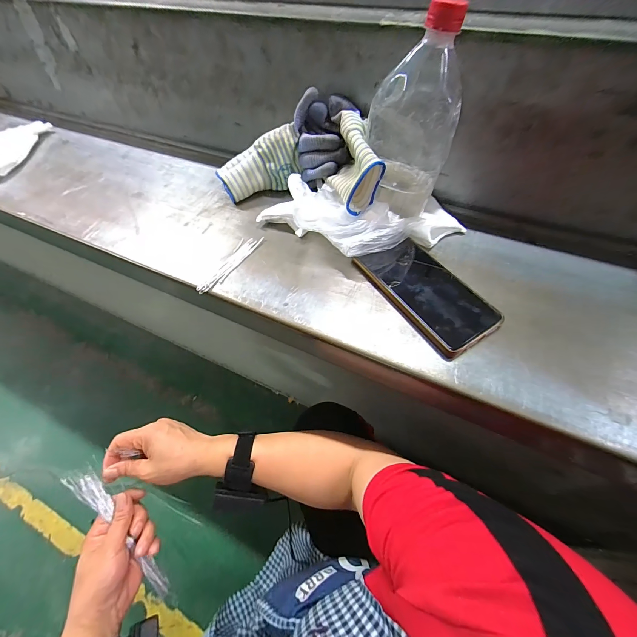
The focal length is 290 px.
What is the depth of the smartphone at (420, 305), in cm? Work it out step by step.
Opposite edges: (386, 250), (477, 342)
Actual span across the view: about 14.4 cm
Apparent span = sqrt((477 - 386)^2 + (342 - 250)^2) = 129 px
Distance from the camera = focal length * actual span / apparent span = 290 * 14.4 / 129 = 32.4 cm
